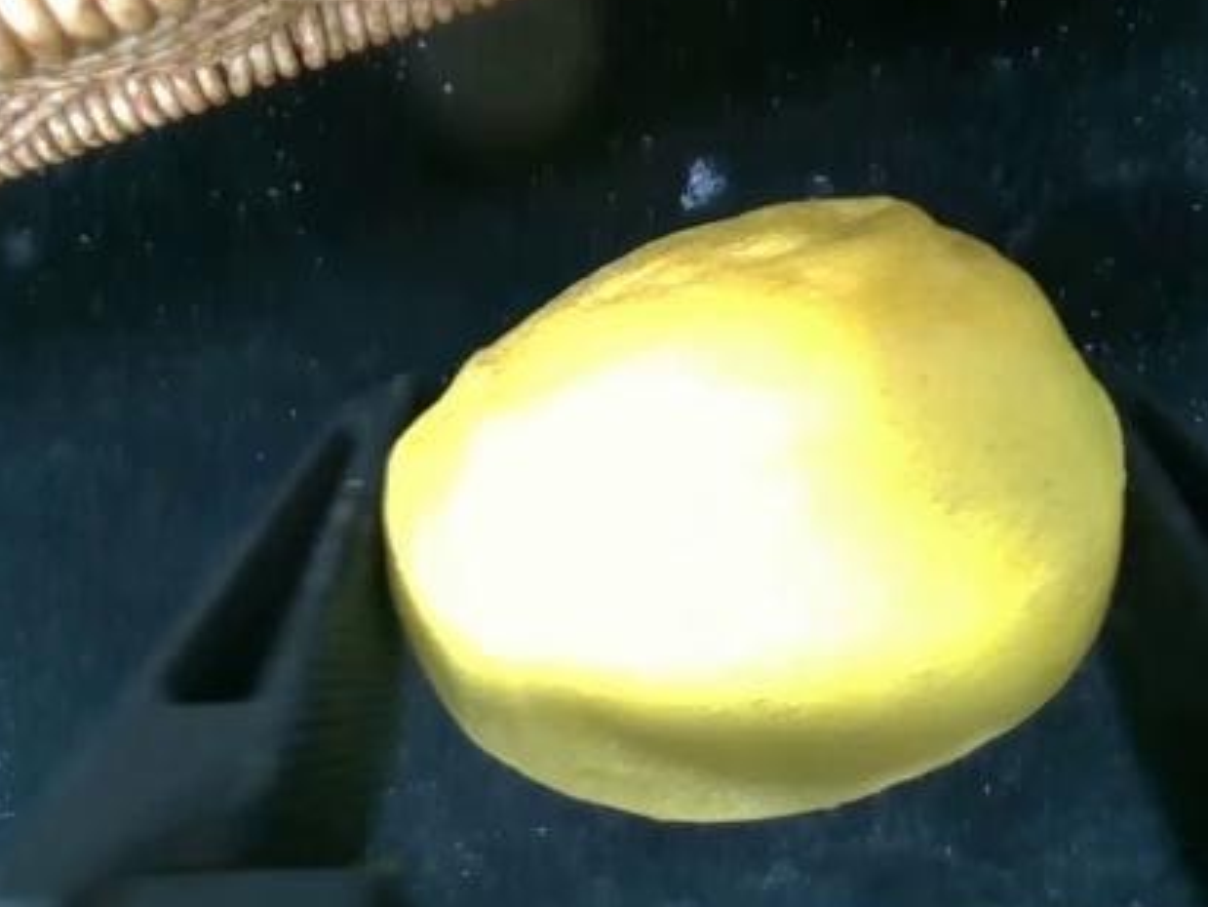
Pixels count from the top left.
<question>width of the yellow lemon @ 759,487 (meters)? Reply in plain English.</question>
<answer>The span of the yellow lemon @ 759,487 from edge to edge is 0.069 meters.</answer>
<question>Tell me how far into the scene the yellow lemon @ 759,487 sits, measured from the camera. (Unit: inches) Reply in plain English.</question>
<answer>The estimated depth of the yellow lemon @ 759,487 from the camera is 3.0 inches.</answer>
